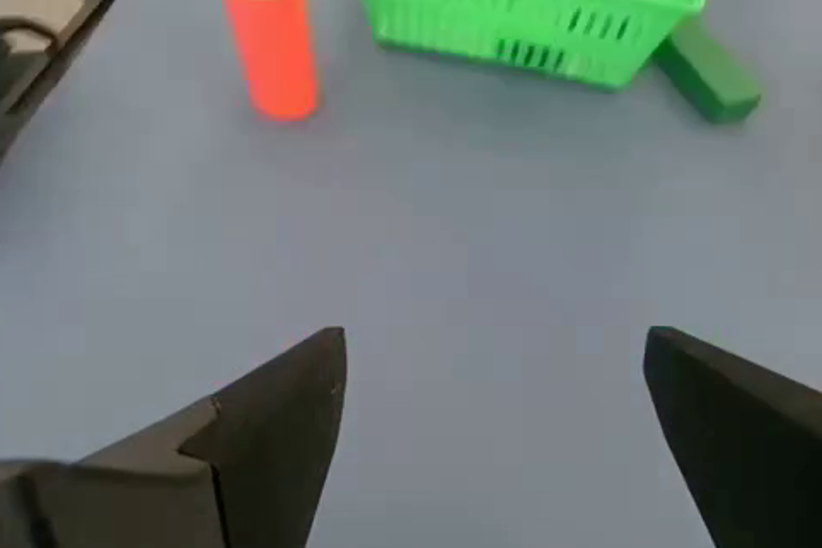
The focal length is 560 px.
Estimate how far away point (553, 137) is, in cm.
25.2
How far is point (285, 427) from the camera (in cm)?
7.6
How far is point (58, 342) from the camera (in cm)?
18.5
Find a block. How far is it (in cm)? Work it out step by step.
Position in the image: (715, 81)
Opposite edges: (686, 95), (731, 53)
Size in the image = √((731 − 686)² + (95 − 53)²) = 62 px
Physical size ≈ 3.1 cm
Distance = focal length × physical size / size in the image = 560 × 3.1 / 62 = 28.0 cm
